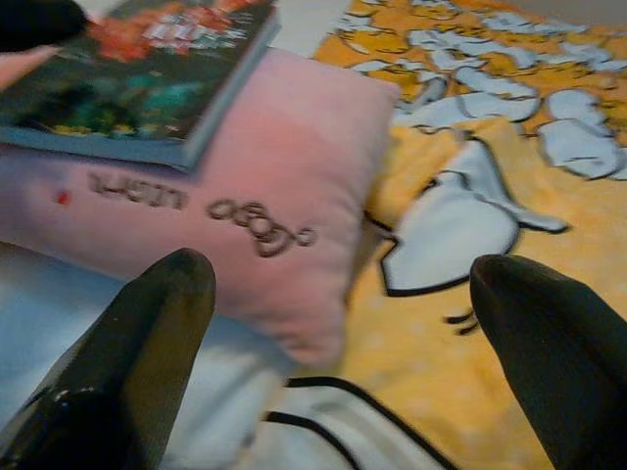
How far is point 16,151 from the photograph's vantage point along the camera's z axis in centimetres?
24.2

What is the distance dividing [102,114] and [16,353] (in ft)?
0.582

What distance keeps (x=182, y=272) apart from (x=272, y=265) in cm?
14.0

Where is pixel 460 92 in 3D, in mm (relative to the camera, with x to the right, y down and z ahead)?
(224, -209, 587)

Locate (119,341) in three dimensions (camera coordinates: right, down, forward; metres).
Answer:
(-0.030, 0.017, 0.062)

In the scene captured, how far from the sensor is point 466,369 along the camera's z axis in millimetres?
245

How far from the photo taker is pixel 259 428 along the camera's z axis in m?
0.253

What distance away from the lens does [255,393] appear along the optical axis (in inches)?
10.42

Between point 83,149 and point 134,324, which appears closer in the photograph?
point 134,324

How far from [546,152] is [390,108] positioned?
0.798 ft

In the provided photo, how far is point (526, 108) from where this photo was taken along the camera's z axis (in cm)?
56.0

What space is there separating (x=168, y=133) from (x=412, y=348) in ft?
0.646

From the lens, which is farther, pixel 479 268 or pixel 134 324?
pixel 479 268

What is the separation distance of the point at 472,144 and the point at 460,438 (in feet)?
0.754

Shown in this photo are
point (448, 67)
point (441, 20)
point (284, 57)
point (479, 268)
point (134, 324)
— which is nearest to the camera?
point (134, 324)

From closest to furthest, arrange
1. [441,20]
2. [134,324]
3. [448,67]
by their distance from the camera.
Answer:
1. [134,324]
2. [448,67]
3. [441,20]

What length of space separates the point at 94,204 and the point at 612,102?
28.11 inches

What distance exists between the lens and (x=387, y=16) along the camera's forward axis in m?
0.896

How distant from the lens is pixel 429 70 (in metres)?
0.648

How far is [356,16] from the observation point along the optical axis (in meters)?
0.889

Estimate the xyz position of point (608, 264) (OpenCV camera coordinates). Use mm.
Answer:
(203, 21, 269)

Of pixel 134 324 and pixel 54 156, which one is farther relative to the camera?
pixel 54 156

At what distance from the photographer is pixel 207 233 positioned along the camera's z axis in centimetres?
22.4
